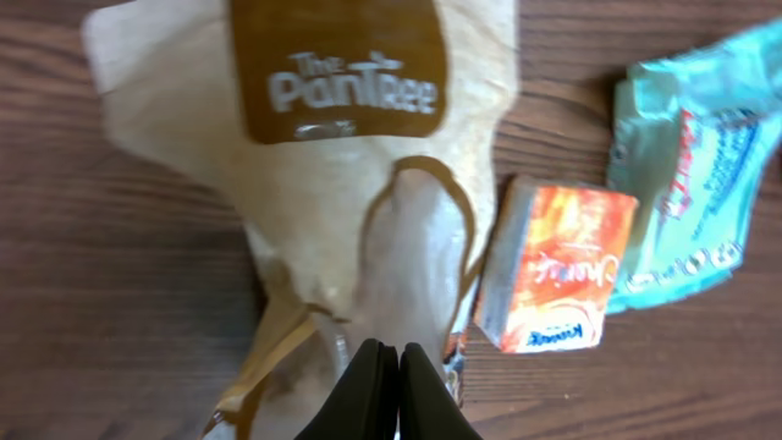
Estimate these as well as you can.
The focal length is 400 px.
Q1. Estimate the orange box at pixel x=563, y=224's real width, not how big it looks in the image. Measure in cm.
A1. 5.5 cm.

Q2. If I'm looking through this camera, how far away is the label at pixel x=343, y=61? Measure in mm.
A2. 144 mm.

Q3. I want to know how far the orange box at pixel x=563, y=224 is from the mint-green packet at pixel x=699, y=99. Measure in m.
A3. 0.067 m.

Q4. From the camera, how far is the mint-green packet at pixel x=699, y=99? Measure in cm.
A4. 14.7 cm.

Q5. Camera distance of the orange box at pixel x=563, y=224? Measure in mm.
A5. 161 mm.

